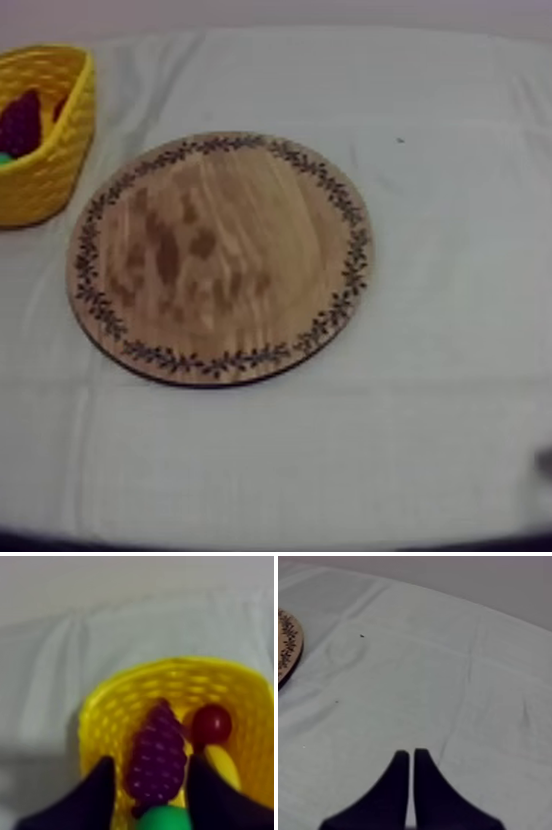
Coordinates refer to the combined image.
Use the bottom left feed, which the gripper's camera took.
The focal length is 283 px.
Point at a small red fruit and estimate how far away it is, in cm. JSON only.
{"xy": [212, 724], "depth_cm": 31.0}
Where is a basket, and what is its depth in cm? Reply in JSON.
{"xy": [110, 702], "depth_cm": 26.9}
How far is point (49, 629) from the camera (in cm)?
40.6
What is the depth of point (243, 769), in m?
0.303
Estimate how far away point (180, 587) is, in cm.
39.4
